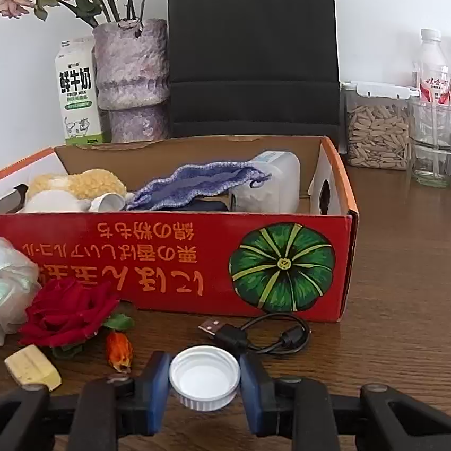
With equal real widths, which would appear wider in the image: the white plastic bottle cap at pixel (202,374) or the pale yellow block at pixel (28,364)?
the white plastic bottle cap
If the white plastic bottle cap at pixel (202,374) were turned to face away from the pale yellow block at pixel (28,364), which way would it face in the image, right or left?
right
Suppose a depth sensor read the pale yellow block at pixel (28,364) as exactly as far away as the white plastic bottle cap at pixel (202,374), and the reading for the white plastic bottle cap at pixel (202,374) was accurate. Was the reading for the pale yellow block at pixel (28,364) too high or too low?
too low
